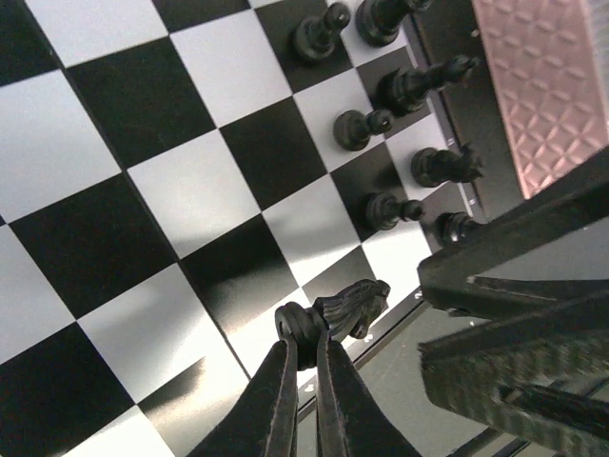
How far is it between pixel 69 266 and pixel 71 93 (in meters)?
0.048

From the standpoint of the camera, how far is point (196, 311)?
0.121 m

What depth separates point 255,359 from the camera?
13.1 cm

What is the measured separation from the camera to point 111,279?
109 mm

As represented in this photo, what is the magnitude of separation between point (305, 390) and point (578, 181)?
0.363 feet

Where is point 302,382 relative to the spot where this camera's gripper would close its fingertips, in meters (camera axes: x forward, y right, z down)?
(0.045, -0.002, 0.024)

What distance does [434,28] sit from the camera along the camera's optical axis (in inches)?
7.52

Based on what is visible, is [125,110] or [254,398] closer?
[254,398]

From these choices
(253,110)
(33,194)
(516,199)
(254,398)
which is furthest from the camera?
(516,199)

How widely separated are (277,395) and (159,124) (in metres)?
0.089

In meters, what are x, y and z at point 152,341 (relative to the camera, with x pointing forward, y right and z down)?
(0.115, -0.047, 0.034)

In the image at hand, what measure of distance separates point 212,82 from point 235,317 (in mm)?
79

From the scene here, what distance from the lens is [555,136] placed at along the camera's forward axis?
0.192 meters

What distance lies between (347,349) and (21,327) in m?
0.108

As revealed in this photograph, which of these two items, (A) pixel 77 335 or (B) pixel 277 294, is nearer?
(A) pixel 77 335

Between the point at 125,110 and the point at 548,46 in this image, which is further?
the point at 548,46

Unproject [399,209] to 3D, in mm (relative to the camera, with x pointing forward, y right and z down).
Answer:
(144, 36, -8)

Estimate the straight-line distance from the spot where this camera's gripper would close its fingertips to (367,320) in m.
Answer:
0.019

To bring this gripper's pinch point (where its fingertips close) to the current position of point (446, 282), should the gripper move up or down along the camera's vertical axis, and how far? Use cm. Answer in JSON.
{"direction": "up", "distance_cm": 1.8}

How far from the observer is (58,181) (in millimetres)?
103

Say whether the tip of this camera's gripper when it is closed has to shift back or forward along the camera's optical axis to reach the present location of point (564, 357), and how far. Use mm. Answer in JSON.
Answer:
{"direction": "back", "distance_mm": 30}

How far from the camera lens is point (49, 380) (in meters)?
0.103

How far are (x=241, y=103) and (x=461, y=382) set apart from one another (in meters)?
0.105

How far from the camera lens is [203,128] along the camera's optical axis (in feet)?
0.397

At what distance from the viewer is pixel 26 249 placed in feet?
0.327

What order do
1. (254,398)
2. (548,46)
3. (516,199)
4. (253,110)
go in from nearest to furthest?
(254,398) → (253,110) → (548,46) → (516,199)

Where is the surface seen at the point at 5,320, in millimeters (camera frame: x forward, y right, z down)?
(98, -80, 24)
